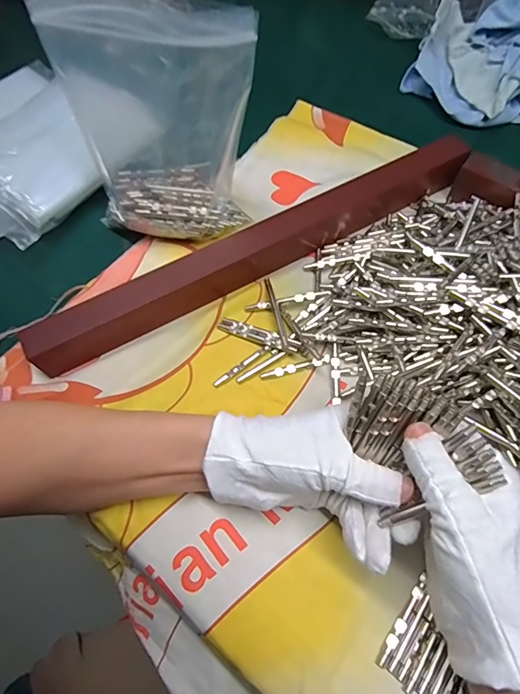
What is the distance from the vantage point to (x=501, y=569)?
182 mm

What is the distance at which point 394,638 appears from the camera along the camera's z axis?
241 millimetres

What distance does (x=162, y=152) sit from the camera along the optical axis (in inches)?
17.69

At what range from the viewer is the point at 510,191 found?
0.344 meters

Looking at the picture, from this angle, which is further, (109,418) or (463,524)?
(109,418)

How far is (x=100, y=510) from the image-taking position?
0.913 ft

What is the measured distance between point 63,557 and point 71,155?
0.422 m

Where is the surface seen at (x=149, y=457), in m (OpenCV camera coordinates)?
(-0.067, 0.067, 0.252)

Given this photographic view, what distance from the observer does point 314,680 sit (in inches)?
9.22

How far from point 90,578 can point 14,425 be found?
0.314 meters

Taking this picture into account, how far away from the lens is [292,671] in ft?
0.776

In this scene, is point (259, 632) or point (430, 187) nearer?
point (259, 632)

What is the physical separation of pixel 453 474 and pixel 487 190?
263 millimetres

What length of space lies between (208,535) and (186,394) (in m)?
0.099

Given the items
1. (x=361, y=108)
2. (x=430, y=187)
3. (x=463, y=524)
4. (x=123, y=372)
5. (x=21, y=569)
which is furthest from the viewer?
(x=361, y=108)

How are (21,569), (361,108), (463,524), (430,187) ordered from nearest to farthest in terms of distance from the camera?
(463,524) → (430,187) → (21,569) → (361,108)

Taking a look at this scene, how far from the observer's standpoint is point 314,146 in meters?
0.425

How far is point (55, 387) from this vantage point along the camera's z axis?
312 millimetres

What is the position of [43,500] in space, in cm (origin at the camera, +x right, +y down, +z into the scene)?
(-13.5, 9.6, 26.0)

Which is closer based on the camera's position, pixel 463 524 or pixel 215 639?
pixel 463 524

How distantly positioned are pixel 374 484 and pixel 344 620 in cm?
8.9

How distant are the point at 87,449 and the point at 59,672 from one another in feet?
0.855

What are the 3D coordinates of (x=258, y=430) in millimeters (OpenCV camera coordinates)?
(-1, 49, 244)
